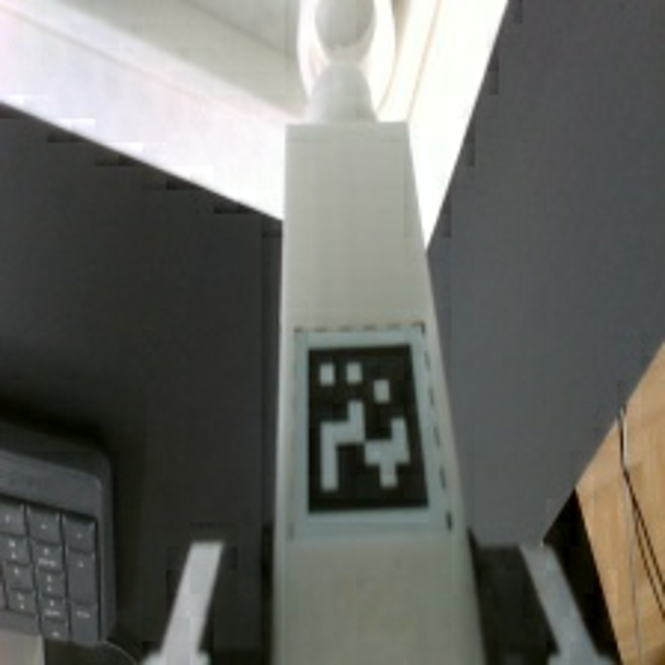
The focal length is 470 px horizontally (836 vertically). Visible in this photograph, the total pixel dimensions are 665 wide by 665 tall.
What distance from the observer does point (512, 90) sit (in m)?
0.198

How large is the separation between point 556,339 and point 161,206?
205mm

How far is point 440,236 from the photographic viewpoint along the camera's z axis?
225 millimetres

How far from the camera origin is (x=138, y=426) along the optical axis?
0.884 ft

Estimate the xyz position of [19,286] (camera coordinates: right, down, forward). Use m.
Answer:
(-0.155, -0.011, 0.228)

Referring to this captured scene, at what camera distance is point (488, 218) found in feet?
0.727

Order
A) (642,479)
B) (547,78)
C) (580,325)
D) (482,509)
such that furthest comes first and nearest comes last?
(642,479) > (482,509) > (580,325) > (547,78)

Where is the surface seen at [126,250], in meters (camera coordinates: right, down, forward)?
(-0.100, -0.020, 0.223)

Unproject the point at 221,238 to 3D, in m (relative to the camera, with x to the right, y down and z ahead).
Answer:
(-0.055, -0.023, 0.221)

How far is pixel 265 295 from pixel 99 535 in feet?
0.462

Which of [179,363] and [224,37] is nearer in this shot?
[224,37]

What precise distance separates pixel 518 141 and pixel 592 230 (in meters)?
0.052

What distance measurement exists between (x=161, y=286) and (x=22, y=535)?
5.21 inches

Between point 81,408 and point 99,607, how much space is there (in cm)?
9.3

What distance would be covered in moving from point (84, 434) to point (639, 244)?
30.2 cm

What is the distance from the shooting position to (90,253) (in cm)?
22.2

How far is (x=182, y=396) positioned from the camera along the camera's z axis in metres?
0.261

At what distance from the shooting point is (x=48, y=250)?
0.221 metres

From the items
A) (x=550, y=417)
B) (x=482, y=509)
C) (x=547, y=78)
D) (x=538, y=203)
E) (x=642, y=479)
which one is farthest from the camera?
(x=642, y=479)

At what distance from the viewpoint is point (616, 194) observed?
0.719 feet

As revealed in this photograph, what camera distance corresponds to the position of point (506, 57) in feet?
0.629

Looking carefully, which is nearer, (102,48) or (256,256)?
(102,48)

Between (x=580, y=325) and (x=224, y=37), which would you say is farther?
(x=580, y=325)
